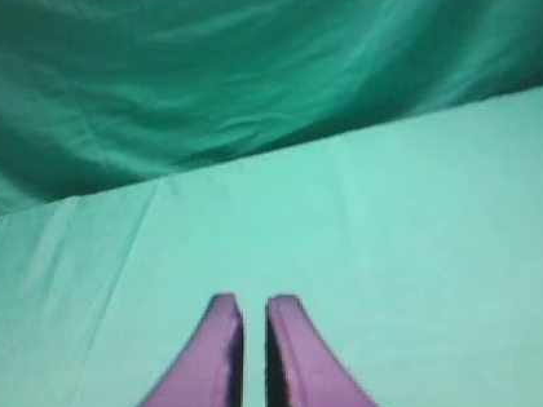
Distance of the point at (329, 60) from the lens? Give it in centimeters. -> 70.1 cm
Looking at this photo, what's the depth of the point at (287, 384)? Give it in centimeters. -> 8.9 cm
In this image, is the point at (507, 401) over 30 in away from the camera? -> Nope
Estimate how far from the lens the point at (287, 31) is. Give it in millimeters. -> 681 mm
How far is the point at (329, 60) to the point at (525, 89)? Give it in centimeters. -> 21.1 cm
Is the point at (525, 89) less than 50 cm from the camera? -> Nope
